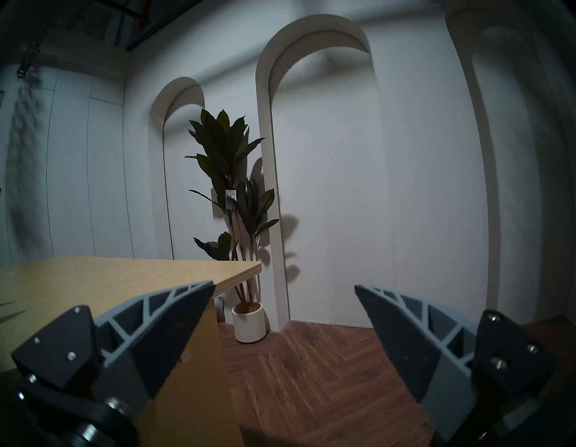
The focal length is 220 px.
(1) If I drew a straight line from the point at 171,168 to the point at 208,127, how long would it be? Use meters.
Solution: 1.14 m.
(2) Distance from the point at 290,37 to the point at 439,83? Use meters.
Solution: 1.12 m.
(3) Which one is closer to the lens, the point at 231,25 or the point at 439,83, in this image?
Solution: The point at 439,83.
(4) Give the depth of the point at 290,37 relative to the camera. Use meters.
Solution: 1.48 m.
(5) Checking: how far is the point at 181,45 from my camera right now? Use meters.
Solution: 1.78 m.
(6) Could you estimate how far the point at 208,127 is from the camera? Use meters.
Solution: 1.28 m.
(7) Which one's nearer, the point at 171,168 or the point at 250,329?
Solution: The point at 250,329.
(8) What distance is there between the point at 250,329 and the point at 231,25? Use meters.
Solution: 2.34 m.
